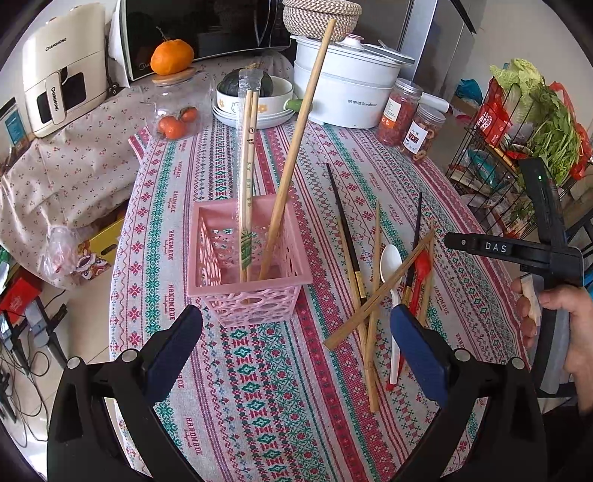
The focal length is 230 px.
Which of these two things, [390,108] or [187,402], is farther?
[390,108]

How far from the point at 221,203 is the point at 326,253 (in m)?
0.145

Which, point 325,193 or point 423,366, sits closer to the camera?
point 423,366

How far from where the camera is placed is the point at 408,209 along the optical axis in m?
0.335

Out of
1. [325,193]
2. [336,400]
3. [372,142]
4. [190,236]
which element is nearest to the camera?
[190,236]

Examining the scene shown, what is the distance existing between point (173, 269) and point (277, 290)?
0.499ft

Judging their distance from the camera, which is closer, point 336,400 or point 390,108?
point 336,400

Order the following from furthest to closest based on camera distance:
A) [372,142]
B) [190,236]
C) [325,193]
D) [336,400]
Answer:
[372,142], [325,193], [336,400], [190,236]

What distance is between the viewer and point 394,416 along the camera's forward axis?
16.7 cm

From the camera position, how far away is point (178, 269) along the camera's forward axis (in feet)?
0.775

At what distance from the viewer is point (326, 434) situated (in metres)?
0.156

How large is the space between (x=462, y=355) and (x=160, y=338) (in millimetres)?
117

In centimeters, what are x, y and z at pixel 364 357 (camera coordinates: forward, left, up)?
(20.1, -6.8, -11.5)

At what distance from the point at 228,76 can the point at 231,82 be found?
0.024 meters

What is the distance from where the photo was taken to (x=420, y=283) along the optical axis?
0.838 ft

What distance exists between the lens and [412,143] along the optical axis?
38.5cm

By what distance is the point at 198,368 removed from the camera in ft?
0.594

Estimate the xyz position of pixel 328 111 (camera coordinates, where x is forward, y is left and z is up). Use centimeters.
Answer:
(40.7, -6.3, 25.7)

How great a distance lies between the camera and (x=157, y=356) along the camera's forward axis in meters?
0.064

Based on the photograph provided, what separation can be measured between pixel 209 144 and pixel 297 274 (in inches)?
12.86

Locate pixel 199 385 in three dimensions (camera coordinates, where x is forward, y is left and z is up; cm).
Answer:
(17.1, 9.1, -13.5)

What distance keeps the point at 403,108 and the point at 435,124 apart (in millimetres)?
69

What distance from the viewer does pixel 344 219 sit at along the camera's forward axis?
0.299 meters
